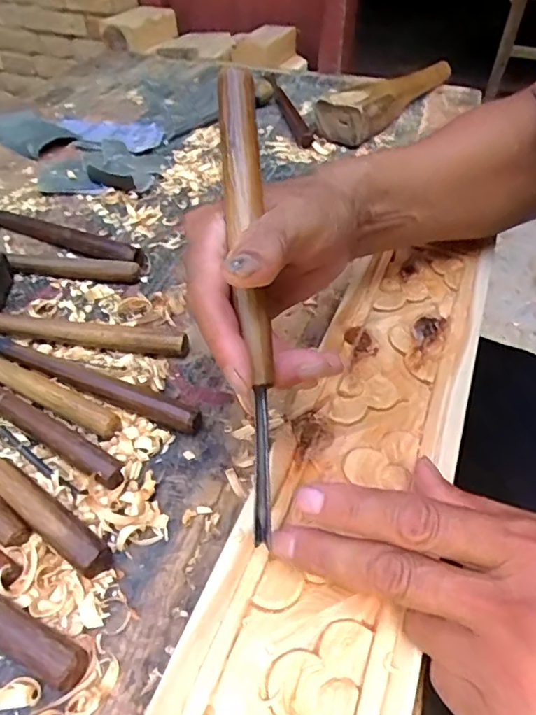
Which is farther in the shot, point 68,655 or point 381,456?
point 381,456

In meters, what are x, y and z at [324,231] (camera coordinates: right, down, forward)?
(0.028, -0.061, 0.265)

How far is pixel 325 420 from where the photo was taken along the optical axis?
0.32 metres

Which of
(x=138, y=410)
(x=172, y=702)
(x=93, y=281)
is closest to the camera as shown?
(x=172, y=702)

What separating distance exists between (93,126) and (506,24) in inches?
83.78

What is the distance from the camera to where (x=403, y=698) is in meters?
0.22

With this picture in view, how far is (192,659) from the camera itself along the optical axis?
8.94 inches

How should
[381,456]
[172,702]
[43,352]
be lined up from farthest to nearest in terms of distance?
[43,352]
[381,456]
[172,702]

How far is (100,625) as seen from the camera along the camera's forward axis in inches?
10.23

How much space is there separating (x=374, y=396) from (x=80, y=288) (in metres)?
0.26

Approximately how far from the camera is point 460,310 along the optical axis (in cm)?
39.3

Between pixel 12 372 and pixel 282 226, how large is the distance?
22.1 centimetres

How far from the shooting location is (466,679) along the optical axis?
0.672 feet

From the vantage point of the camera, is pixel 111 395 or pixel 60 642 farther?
pixel 111 395

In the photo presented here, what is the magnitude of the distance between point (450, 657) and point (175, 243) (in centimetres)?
39.4

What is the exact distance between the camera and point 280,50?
149.5cm

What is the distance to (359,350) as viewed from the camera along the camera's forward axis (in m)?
0.36

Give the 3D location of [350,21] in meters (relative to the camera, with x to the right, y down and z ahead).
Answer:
(0.237, -0.971, 1.565)

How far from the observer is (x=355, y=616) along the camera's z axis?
0.24 metres

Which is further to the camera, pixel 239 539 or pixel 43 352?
pixel 43 352

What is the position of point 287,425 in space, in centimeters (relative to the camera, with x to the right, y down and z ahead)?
(1.1, 3.9, 31.2)

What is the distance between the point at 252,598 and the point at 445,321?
23.5 cm

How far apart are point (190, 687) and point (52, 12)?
5.635ft
